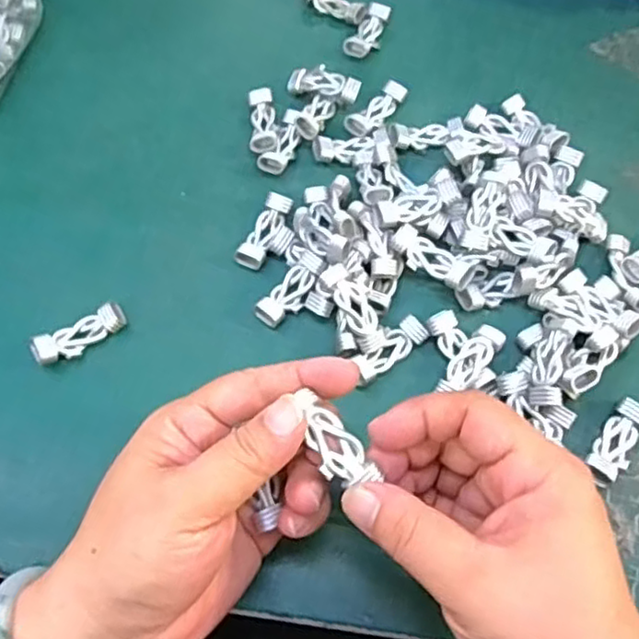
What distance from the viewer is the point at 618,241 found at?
33.8 cm

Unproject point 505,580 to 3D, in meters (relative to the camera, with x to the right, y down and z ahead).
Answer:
(0.057, 0.080, 0.202)

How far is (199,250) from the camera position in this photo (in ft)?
1.17

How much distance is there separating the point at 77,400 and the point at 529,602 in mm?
225

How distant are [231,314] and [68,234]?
10.5cm

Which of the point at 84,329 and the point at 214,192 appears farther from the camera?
the point at 214,192

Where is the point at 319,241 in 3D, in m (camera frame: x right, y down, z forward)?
(0.000, -0.040, 0.338)

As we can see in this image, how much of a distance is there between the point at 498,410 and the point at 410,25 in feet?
0.96

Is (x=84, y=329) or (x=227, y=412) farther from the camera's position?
(x=84, y=329)

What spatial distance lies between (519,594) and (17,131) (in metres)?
0.36

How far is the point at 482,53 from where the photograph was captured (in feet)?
1.34

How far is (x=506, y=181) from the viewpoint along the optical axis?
337mm

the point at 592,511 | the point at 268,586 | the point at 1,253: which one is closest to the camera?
the point at 592,511

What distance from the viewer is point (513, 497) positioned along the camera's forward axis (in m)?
0.22

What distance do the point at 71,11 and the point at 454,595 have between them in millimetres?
419

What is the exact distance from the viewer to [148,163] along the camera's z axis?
38.2 centimetres

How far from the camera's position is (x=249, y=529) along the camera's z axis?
260 millimetres

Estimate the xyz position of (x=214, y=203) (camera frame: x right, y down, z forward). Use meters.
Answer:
(-0.058, -0.065, 0.367)

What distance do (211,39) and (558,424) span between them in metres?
0.31

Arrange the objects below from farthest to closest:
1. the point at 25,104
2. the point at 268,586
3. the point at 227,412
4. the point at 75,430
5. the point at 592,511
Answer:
the point at 25,104
the point at 75,430
the point at 268,586
the point at 227,412
the point at 592,511

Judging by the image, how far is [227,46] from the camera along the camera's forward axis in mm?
414

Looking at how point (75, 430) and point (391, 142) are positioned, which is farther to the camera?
point (391, 142)

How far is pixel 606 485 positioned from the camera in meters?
0.29
